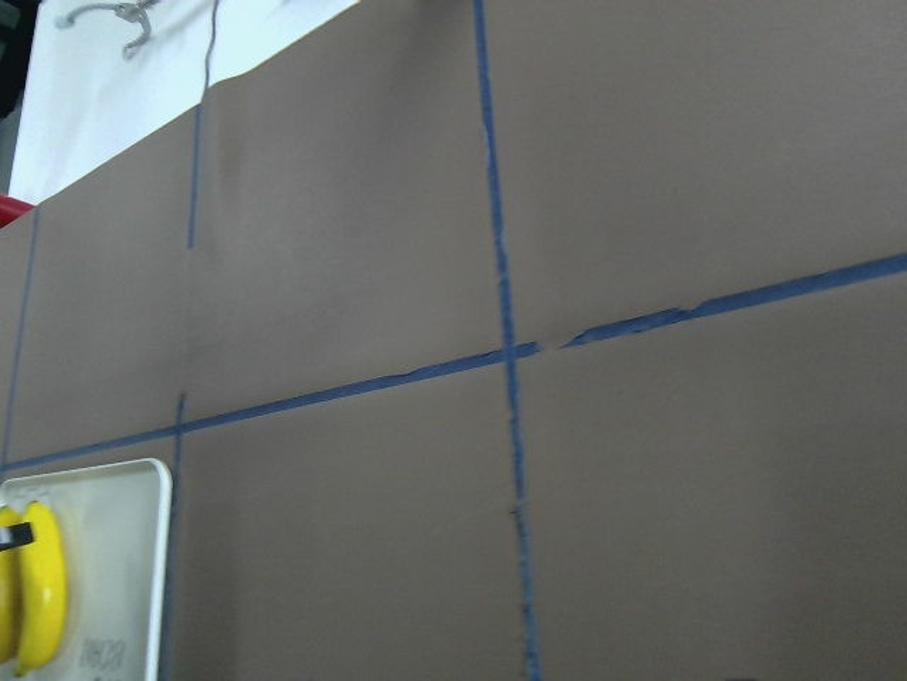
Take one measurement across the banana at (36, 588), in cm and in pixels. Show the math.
Physical span: about 4.6 cm
Endpoints: (21, 588), (65, 588)
Span in pixels = 65 - 21 = 44 px
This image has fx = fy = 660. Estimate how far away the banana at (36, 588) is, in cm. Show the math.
Depth = focal length * physical span / span in pixels = 660 * 4.6 / 44 = 69.0 cm
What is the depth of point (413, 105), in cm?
59.2
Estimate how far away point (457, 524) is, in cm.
47.8
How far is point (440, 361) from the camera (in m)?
0.518
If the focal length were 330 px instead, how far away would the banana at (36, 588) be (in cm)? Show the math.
Depth = focal length * physical span / span in pixels = 330 * 4.6 / 44 = 34.5 cm
